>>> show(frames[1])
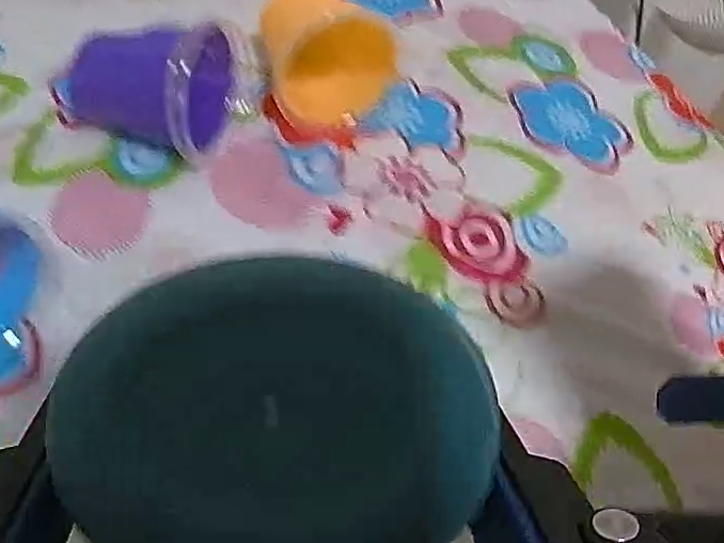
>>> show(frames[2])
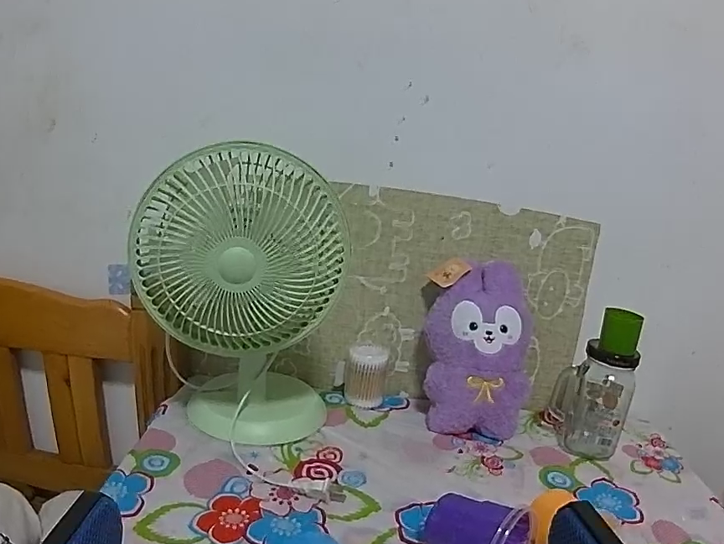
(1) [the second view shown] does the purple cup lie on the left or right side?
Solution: right
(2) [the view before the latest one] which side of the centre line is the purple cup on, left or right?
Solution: left
